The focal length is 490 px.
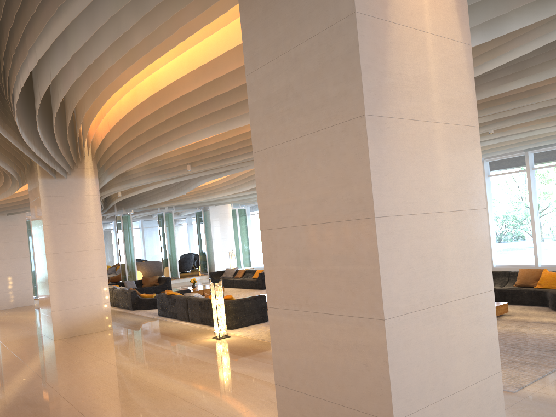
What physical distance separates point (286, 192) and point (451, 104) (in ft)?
4.42

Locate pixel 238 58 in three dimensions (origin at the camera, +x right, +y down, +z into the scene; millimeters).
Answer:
(-462, -1762, 5848)

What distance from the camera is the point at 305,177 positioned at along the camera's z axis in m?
3.44

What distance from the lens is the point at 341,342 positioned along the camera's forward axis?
3209 millimetres

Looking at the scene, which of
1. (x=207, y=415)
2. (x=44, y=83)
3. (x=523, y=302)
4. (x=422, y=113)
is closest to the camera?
(x=422, y=113)

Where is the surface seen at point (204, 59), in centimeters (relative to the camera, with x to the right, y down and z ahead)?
(-86, -175, 588)

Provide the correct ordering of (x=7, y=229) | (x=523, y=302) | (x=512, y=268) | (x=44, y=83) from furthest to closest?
(x=7, y=229)
(x=512, y=268)
(x=523, y=302)
(x=44, y=83)

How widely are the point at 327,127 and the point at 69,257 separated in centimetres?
929

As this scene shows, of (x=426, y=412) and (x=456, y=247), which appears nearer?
(x=426, y=412)

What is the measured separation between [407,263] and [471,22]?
275 cm

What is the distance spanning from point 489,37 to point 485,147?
9800 mm

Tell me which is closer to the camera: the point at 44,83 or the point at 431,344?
the point at 431,344

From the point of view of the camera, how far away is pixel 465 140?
3.57 m

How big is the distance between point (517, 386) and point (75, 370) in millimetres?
6334

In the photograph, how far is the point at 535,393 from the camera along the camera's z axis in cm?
469

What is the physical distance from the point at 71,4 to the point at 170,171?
335 inches

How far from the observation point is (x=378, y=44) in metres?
3.09

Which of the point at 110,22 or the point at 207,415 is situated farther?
the point at 207,415

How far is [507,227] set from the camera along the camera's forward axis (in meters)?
14.4

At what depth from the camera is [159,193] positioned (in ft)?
60.2

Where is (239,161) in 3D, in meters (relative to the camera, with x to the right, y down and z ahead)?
(-0.86, -1.05, 10.96)

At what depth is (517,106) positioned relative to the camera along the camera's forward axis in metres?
7.72

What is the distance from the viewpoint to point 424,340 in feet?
10.2
